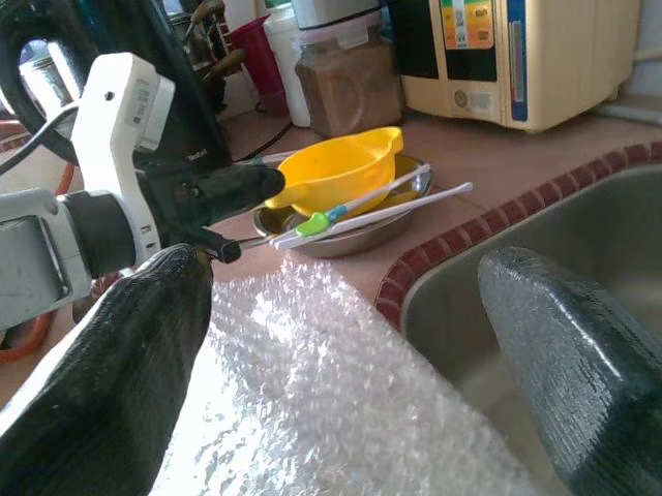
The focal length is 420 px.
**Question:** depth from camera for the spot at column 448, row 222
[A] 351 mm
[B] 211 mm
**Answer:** [A] 351 mm

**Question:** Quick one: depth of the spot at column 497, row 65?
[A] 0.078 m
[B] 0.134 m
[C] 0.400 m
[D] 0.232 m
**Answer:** [C] 0.400 m

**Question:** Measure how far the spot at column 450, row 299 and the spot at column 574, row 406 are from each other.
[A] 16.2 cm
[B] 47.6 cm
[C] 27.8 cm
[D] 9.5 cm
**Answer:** [C] 27.8 cm

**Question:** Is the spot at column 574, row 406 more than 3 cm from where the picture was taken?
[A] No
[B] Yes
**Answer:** [B] Yes

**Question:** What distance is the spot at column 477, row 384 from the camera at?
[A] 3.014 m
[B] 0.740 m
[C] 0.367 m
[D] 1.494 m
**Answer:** [C] 0.367 m

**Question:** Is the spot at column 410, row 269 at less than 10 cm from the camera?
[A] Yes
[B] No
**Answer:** [B] No

